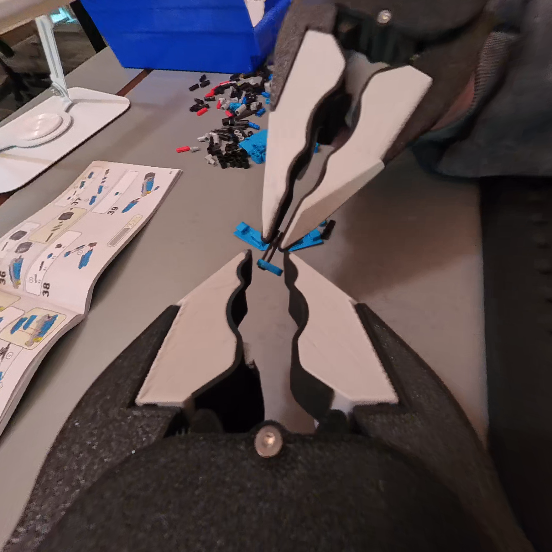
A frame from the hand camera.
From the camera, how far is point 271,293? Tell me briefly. Around 8.1 inches.
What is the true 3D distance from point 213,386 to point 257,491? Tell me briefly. My estimate is 1.0 inches.
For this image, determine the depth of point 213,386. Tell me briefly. It's 2.6 inches away.
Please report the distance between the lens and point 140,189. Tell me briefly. I'd estimate 11.1 inches.
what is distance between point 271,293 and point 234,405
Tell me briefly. Approximately 3.4 inches.
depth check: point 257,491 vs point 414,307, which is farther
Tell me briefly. My answer is point 414,307.
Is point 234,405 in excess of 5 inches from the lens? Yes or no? yes
